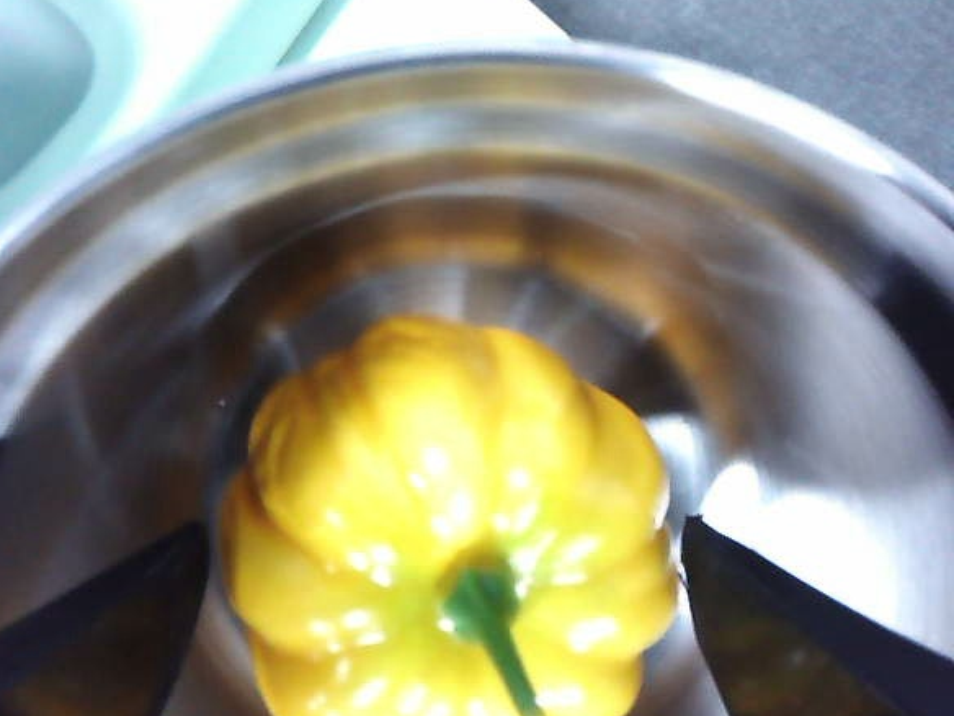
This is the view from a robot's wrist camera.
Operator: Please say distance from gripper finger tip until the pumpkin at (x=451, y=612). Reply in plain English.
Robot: The straight-line distance between the gripper tips and the pumpkin at (x=451, y=612) is 1.9 centimeters.
